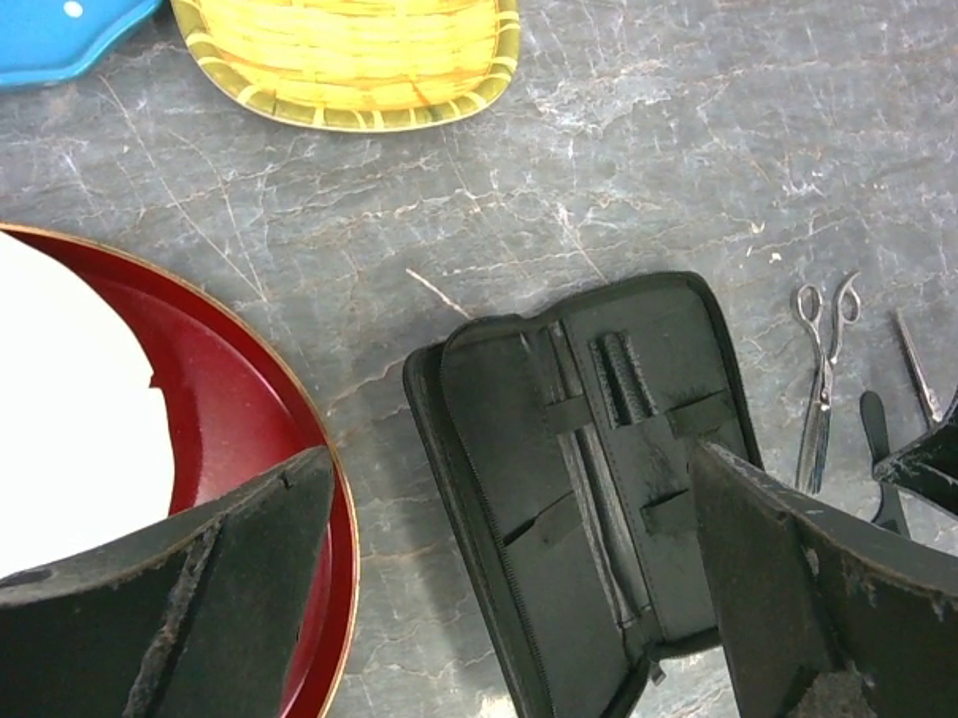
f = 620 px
Query: Would moving the gripper 10 cm in its pointing direction leave it still before the woven basket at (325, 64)? Return JSON.
Result: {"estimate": true}
Query: Would moving the gripper 30 cm in its pointing direction leave it still before the black zip case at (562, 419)? Return JSON.
Result: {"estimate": false}
Query: Would moving the gripper 6 cm in its pointing direction leave it still before the red tray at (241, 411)? Return JSON.
Result: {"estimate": true}
Query: Would moving the gripper 7 cm in its pointing direction leave it still before the plain scissors at (819, 408)? Return JSON.
Result: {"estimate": true}
Query: Is the red tray located on the left relative to the gripper in this image? Return JSON.
Result: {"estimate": true}
